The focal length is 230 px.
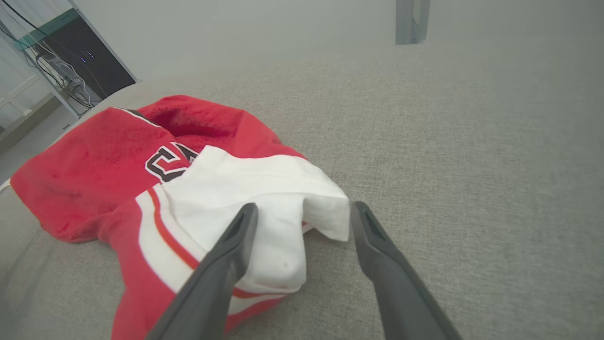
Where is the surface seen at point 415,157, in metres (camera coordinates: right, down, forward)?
(0.082, -0.022, 0.166)

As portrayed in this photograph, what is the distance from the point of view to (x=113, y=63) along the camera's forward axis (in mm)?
1541

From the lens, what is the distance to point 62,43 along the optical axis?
4.319 ft

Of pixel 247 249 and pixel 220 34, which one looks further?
pixel 220 34

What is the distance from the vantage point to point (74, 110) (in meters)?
1.672

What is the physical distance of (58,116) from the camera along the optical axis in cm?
186.4

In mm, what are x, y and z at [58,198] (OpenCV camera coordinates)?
(-194, 7, 179)

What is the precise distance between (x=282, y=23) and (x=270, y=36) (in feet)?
0.170

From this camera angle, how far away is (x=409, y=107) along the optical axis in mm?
200

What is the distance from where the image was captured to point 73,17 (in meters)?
1.335

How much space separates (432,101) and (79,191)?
292mm

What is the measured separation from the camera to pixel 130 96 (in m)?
0.453

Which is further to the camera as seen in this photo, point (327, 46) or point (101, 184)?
point (327, 46)

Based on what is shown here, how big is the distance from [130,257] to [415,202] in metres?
0.167

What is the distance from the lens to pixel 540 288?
104 millimetres

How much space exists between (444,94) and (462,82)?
0.025 m

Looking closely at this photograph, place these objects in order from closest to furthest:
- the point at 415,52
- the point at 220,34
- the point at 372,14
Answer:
the point at 415,52 → the point at 372,14 → the point at 220,34

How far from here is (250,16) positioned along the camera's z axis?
0.598m

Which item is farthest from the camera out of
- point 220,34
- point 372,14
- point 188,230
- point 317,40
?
point 220,34

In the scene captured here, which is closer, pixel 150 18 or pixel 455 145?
pixel 455 145

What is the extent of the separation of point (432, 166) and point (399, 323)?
0.419 ft

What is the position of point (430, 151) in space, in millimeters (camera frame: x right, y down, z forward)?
(93, -27, 166)
